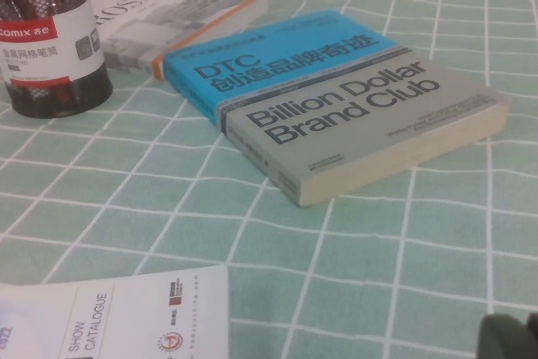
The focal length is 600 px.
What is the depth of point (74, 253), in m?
0.35
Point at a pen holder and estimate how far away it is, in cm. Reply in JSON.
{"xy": [45, 40], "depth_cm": 45.6}
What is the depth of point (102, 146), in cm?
44.9
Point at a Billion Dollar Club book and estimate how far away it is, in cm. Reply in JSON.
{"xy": [333, 107], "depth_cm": 42.5}
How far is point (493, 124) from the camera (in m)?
0.42
